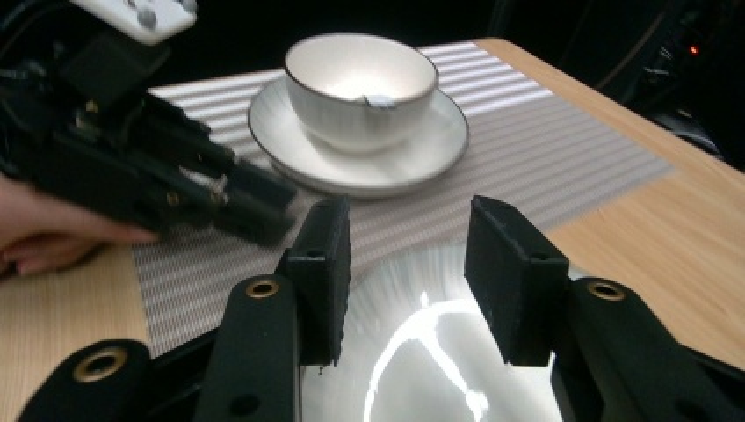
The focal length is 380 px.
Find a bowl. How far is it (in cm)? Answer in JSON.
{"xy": [362, 78], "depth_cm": 33.0}
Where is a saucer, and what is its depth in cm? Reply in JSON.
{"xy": [378, 174], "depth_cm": 29.8}
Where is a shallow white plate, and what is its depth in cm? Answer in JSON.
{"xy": [420, 371], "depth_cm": 18.8}
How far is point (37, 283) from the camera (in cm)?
21.4
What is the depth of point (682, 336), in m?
0.231
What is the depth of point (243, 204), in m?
0.197
